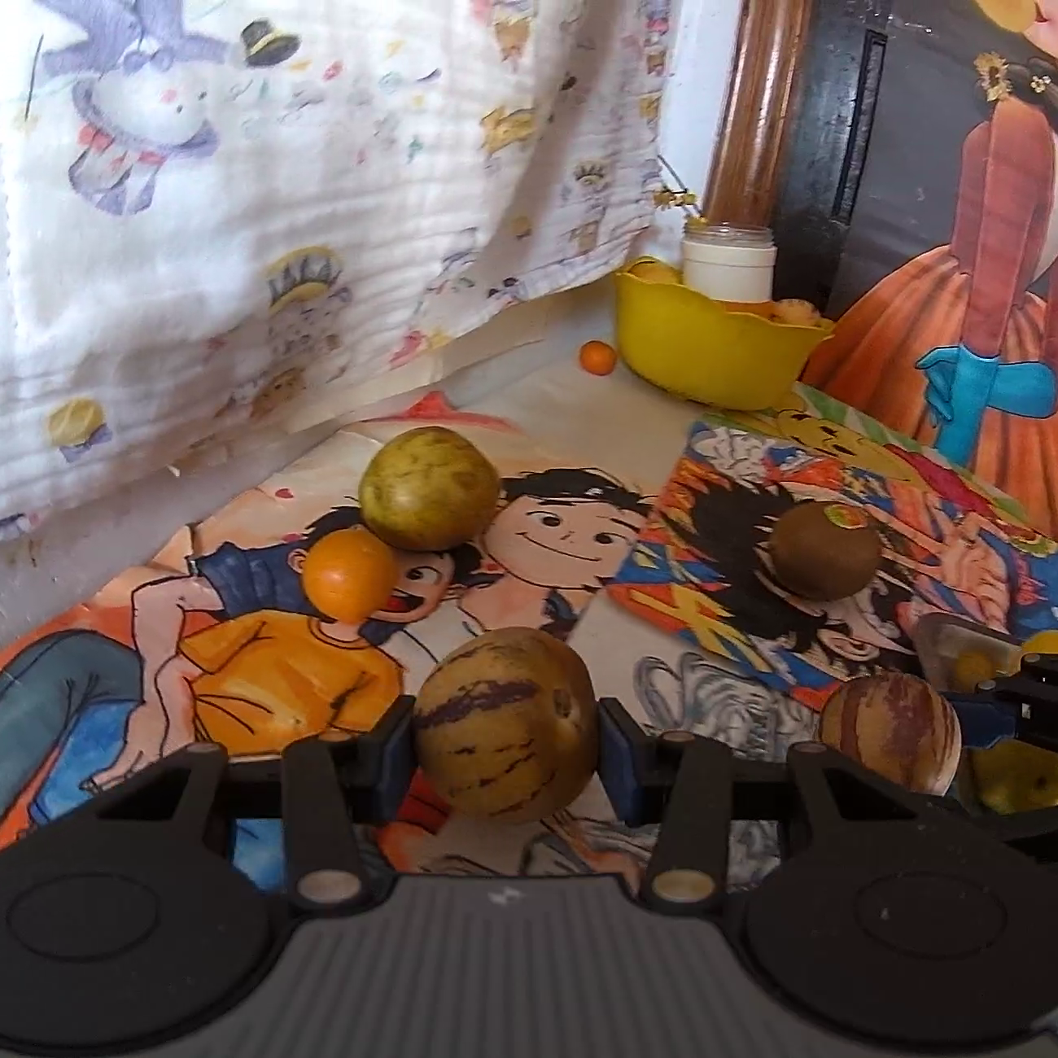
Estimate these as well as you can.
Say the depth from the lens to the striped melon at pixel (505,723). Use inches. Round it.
Approximately 5 inches.
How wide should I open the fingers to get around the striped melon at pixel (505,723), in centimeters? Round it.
Just about 4 centimeters.
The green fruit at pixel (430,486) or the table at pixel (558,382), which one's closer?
The green fruit is nearer the lens.
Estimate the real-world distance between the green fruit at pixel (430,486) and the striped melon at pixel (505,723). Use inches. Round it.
About 5 inches, straight-line.
